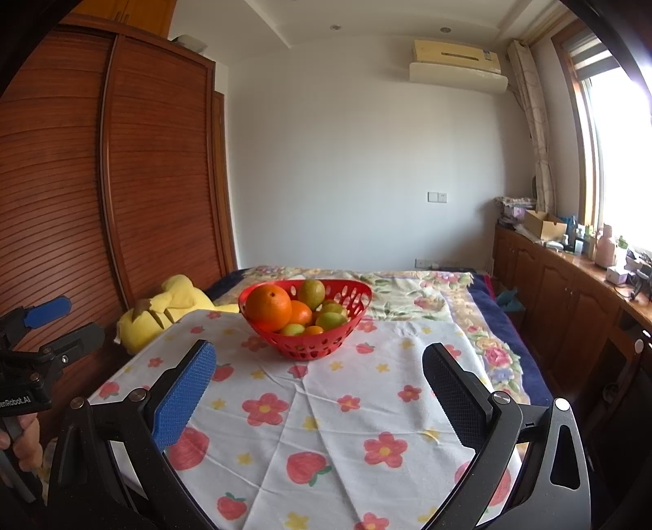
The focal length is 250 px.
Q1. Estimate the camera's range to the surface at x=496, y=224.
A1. 1780 mm

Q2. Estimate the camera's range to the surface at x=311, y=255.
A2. 2337 mm

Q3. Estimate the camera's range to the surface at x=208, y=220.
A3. 1277 mm

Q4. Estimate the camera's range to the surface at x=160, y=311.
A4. 699 mm

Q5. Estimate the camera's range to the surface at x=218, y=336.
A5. 501 mm

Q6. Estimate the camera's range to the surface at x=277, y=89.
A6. 1836 mm

